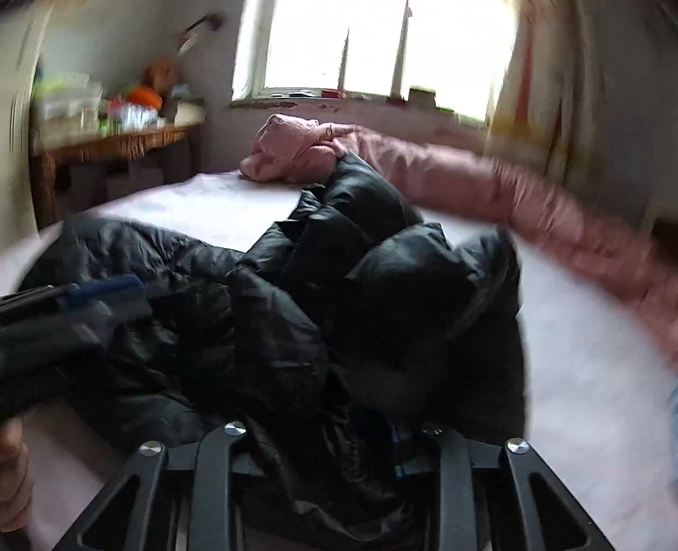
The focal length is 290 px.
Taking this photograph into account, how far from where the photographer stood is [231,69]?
1.171 m

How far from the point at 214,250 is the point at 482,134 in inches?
47.70

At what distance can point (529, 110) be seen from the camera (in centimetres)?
81.1

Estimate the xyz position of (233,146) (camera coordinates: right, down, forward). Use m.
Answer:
(-0.534, -0.674, 1.333)

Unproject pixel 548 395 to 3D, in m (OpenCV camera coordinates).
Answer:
(0.237, 0.130, 0.247)

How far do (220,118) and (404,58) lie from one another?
0.977 metres

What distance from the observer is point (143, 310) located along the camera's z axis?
125mm

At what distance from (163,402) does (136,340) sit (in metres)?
0.048

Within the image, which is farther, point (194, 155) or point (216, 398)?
point (194, 155)

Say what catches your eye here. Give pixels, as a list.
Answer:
- jacket (381, 272)

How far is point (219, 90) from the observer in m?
1.232

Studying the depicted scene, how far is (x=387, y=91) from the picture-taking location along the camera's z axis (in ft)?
3.987

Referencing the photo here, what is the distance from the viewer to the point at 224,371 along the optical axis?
0.166 metres

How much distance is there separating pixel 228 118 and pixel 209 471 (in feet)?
5.243

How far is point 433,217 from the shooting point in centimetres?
81.5

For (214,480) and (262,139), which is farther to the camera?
(262,139)

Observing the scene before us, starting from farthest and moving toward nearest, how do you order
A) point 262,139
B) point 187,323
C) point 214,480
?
point 262,139 > point 187,323 > point 214,480

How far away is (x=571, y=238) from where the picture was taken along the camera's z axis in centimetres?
63.7
